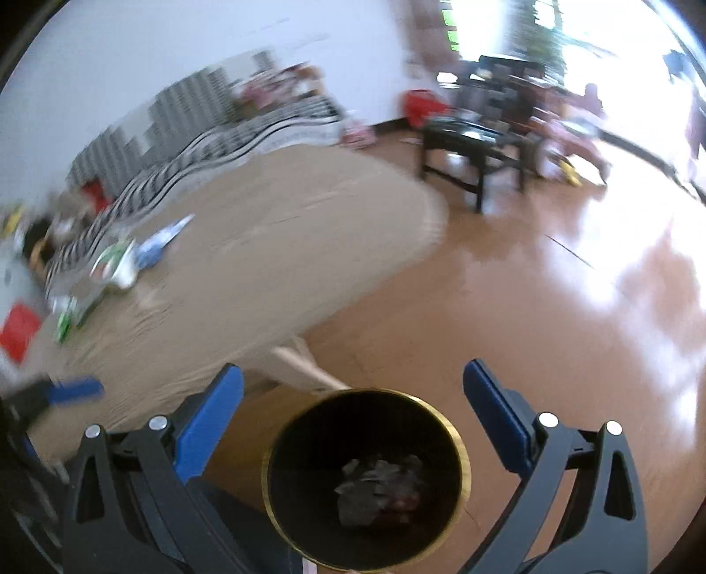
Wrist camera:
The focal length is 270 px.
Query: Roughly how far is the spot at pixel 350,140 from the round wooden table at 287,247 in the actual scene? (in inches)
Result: 70.6 inches
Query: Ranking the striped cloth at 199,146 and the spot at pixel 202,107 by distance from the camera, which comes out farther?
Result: the spot at pixel 202,107
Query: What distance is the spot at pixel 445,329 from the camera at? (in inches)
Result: 27.8 inches
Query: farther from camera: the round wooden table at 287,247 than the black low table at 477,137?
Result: no
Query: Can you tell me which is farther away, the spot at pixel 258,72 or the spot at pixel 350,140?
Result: the spot at pixel 350,140
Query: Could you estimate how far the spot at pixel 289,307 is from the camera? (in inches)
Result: 8.1 inches
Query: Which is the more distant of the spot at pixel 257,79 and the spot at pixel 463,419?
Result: the spot at pixel 257,79
